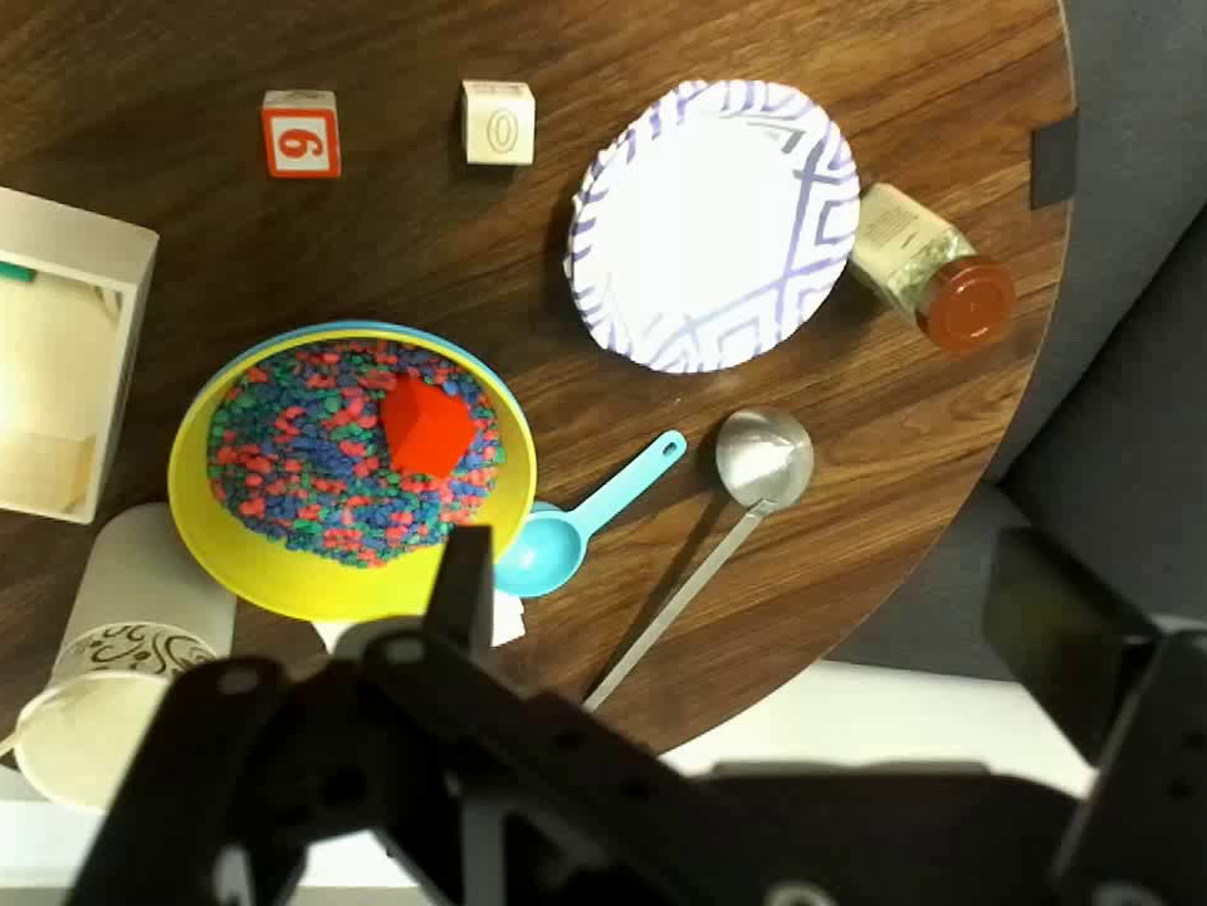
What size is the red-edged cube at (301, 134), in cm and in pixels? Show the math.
Actual size: about 3.6 cm
Edges: (301, 91), (301, 178)
Apparent size = 178 - 91 = 87 px
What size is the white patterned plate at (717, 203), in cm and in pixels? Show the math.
Actual size: about 15.1 cm
Edges: (595, 339), (828, 118)
Apparent size = sqrt((828 - 595)^2 + (339 - 118)^2) = 321 px
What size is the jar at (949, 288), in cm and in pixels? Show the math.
Actual size: about 9.4 cm
Edges: (860, 218), (1002, 330)
Apparent size = sqrt((1002 - 860)^2 + (330 - 218)^2) = 181 px
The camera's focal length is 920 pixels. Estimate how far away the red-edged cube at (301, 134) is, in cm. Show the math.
Depth = focal length * actual size / apparent size = 920 * 3.6 / 87 = 38.1 cm
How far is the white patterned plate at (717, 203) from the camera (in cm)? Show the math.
Depth = focal length * actual size / apparent size = 920 * 15.1 / 321 = 43.3 cm
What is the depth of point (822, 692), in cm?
159.3
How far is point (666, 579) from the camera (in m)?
0.640
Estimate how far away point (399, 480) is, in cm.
48.5
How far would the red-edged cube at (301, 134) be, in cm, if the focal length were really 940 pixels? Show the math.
Depth = focal length * actual size / apparent size = 940 * 3.6 / 87 = 38.9 cm
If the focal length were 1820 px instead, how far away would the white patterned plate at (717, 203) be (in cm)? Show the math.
Depth = focal length * actual size / apparent size = 1820 * 15.1 / 321 = 85.6 cm
